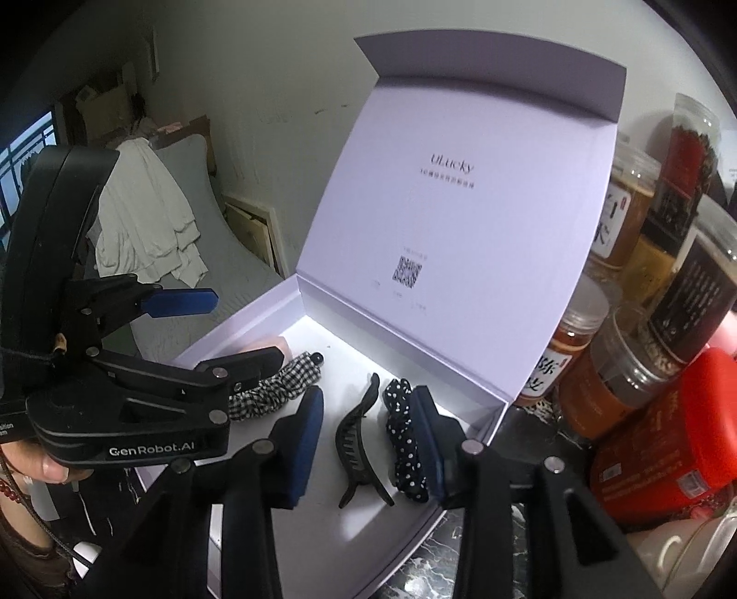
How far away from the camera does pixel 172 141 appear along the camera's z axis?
2.053ft

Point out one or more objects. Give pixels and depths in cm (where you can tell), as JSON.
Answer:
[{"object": "dotted scrunchie", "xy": [408, 449], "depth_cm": 18.1}, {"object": "red tin", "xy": [668, 443]}]

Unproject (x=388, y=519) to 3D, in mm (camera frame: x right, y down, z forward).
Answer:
(16, 143, 166)

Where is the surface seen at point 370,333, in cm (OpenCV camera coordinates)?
(0.3, 1.2, 23.6)

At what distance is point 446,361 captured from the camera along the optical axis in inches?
7.62

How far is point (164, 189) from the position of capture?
58.8cm

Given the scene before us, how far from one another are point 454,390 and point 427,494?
0.080m

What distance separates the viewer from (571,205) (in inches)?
5.32

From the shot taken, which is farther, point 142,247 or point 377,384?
point 142,247

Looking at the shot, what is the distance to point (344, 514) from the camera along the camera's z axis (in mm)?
170

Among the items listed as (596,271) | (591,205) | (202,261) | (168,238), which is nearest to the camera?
(591,205)

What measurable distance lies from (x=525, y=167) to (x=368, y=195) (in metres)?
0.127

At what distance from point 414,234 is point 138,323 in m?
0.772

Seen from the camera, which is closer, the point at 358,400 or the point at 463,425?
the point at 463,425

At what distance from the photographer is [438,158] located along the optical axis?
0.602 ft

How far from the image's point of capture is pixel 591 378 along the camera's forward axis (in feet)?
0.547

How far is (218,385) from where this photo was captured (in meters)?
0.102

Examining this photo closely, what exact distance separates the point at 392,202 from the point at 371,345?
12.1 cm
